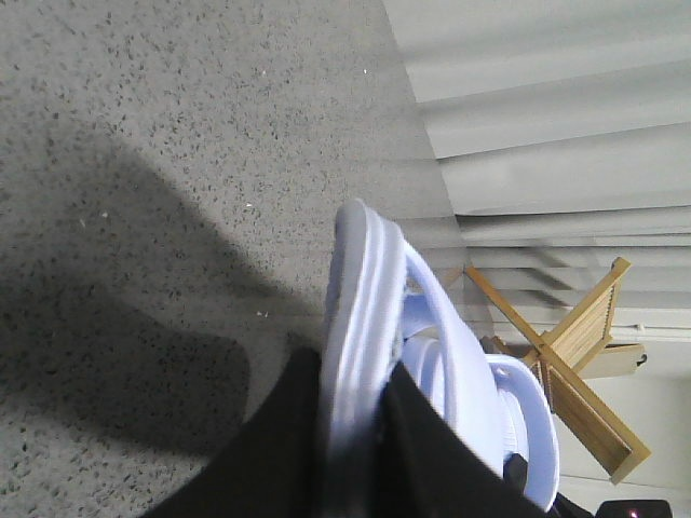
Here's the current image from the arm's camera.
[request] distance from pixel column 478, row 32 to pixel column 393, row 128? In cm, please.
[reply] About 14.0 cm.
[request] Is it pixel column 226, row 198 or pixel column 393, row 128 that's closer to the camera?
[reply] Pixel column 226, row 198.
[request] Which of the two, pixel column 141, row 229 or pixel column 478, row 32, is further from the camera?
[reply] Pixel column 478, row 32.
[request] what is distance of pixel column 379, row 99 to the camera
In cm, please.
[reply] About 52.3 cm.
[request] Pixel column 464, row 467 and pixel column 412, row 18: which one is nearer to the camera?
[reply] Pixel column 464, row 467.
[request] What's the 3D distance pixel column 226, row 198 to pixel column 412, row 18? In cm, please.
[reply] About 39.4 cm.
